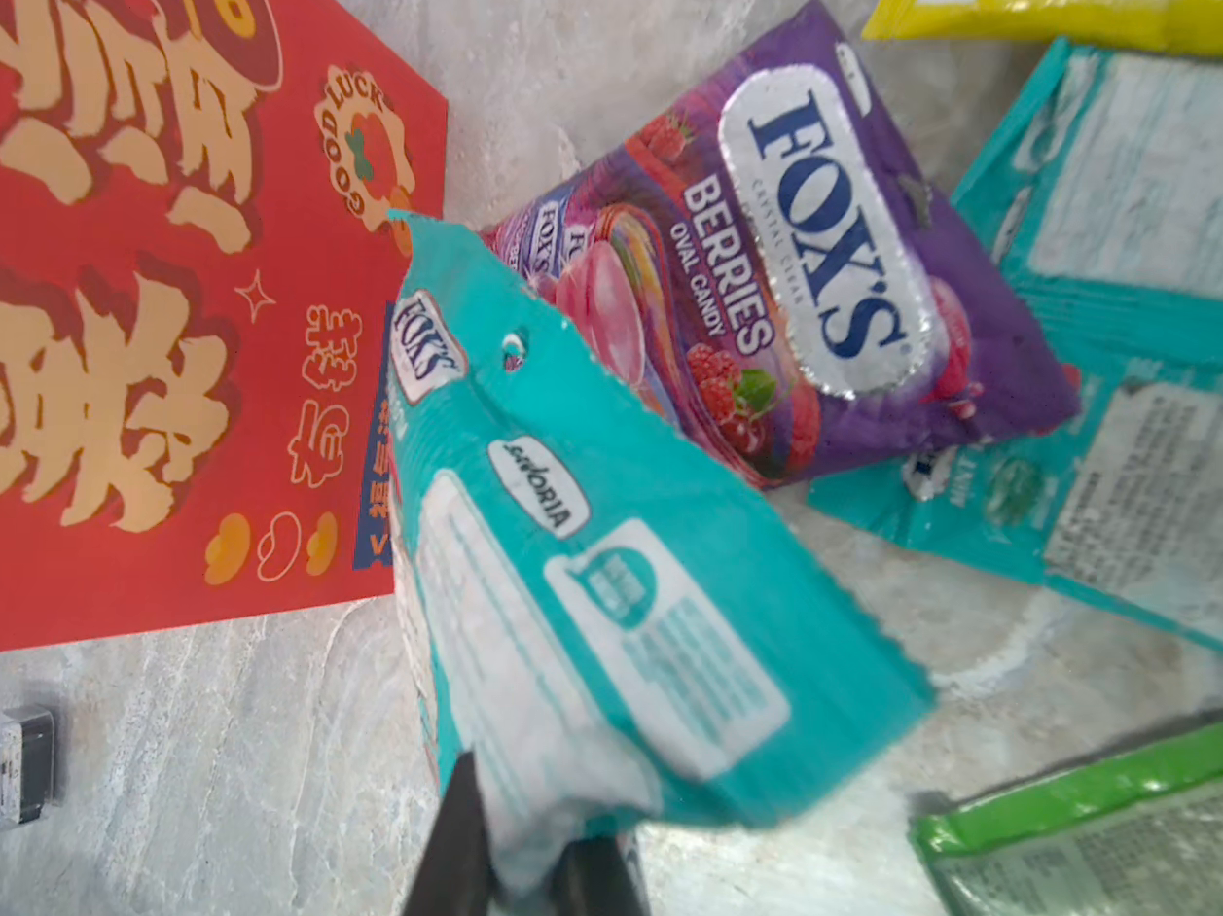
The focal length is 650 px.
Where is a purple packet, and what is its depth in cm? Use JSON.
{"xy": [761, 264], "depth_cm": 19.9}
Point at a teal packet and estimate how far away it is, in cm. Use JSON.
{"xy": [579, 516], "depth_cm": 8.5}
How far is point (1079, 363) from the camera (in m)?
0.162
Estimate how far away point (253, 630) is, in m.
0.339
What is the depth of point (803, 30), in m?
0.199
